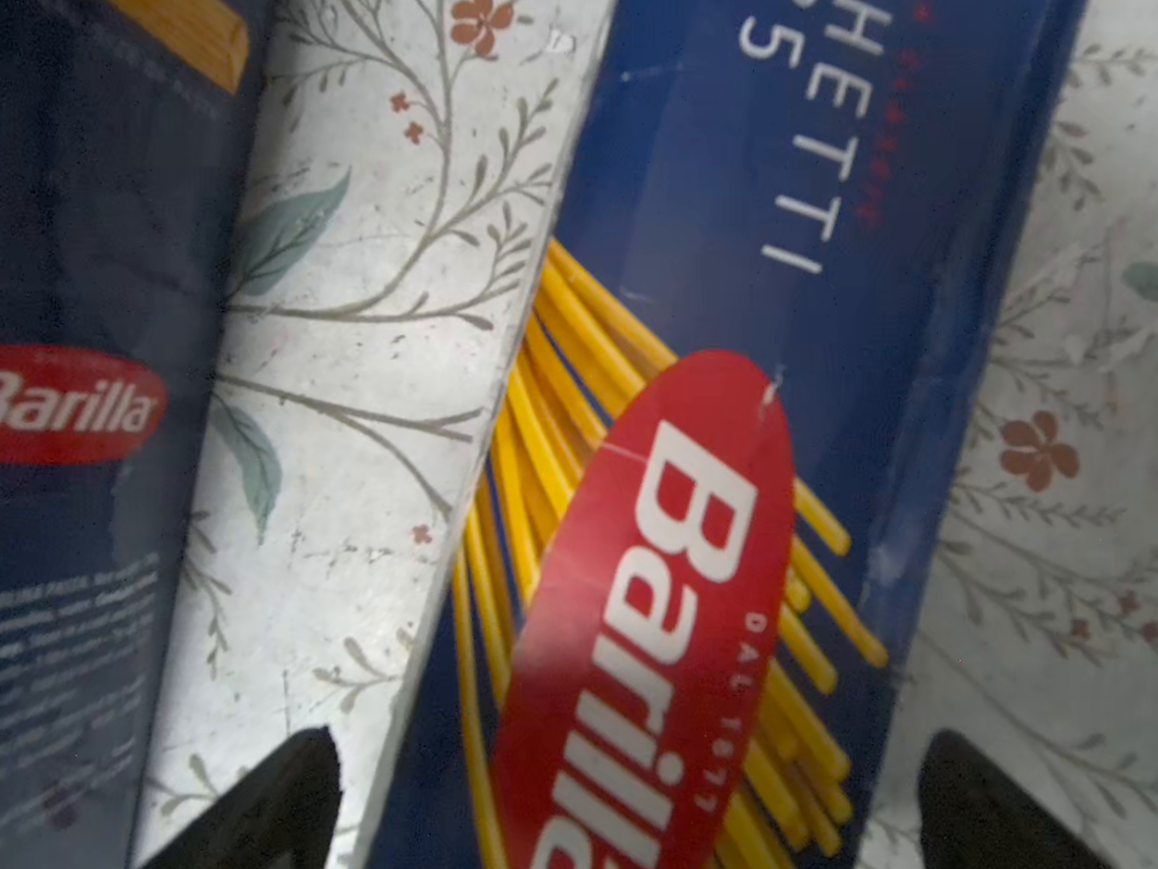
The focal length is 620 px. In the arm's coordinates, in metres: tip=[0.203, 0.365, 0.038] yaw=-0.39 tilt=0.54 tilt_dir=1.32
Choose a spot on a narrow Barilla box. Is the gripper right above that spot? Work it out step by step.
Narrow Barilla box: pixel (732, 447)
Going straight down, the gripper lands at: (621, 767)
Gap right in the image ≈ 0.015 m
Gap up in the image ≈ 0.045 m
Image right, in the arm's axes = (cos(yaw), sin(yaw)) = (cos(-0.39), sin(-0.39)) = (0.925, -0.380)
Image up, in the arm's axes = (-sin(yaw), cos(yaw)) = (0.380, 0.925)
Move = gap right × image right + gap up × image up = 0.015 × (0.925, -0.380) + 0.045 × (0.380, 0.925) = (0.031, 0.036) m
New position = tip + move = (0.203, 0.365) + (0.031, 0.036) = (0.234, 0.401) m
Distance to move = √(0.031² + 0.036²) = 0.048 m
Lined up (within 0.02 m)? 0.048 ≥ 0.02, so no
